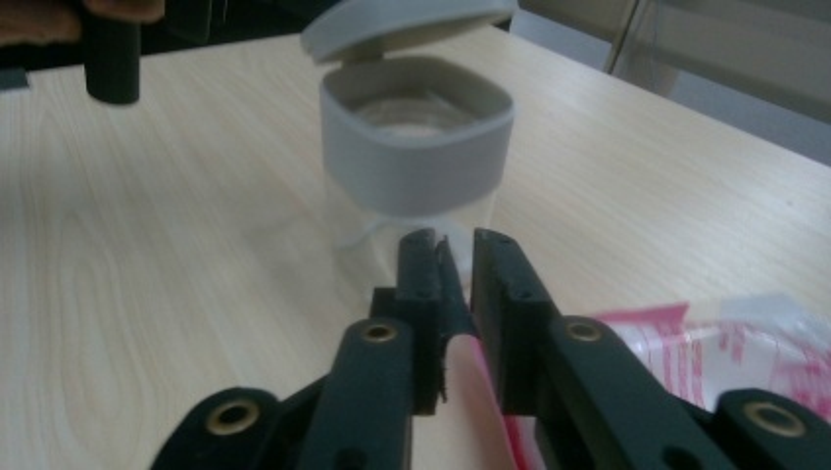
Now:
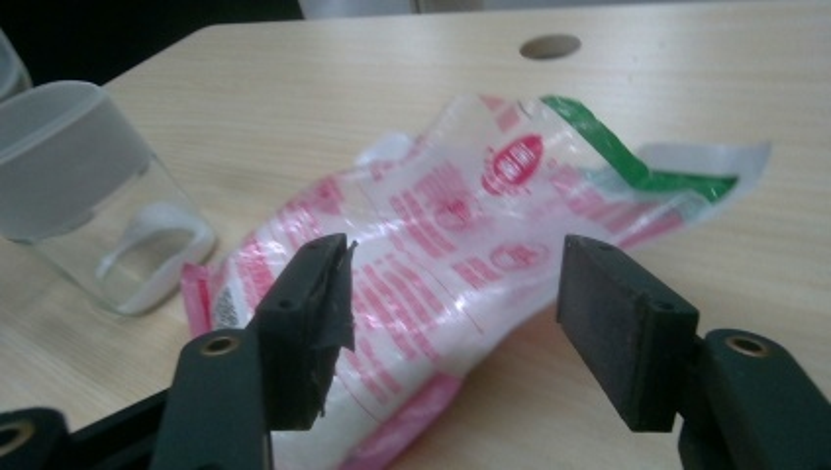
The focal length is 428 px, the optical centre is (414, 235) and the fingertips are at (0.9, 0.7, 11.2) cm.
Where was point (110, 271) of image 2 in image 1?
[364, 239]
